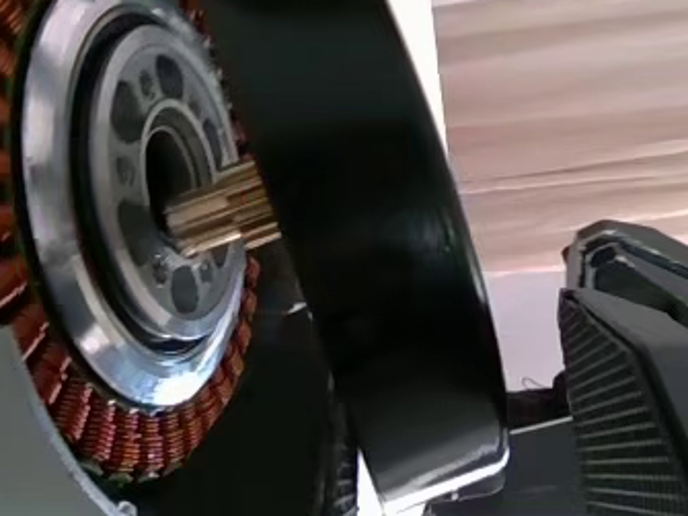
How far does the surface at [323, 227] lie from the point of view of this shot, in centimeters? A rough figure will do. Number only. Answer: 7
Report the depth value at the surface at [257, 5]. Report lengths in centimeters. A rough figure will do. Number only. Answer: 7
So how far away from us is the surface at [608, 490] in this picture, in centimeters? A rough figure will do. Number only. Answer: 8
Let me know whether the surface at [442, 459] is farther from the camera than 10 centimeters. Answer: No
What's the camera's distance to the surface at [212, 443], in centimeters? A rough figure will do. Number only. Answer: 7
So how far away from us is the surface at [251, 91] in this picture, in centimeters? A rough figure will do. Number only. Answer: 7
